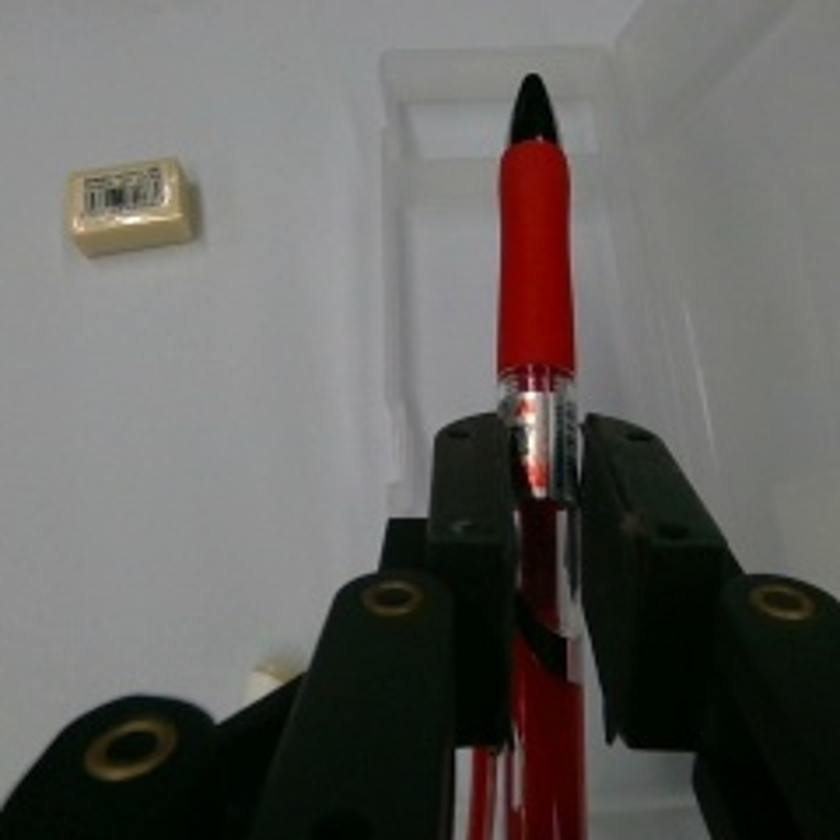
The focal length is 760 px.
Input: Which half of a mirrored copy of this photo contains the rectangular barcode-labelled eraser, left or right?
Output: right
Input: Gust hitting the rectangular barcode-labelled eraser on its centre-facing side: would it move right or left in the photo?
Output: left
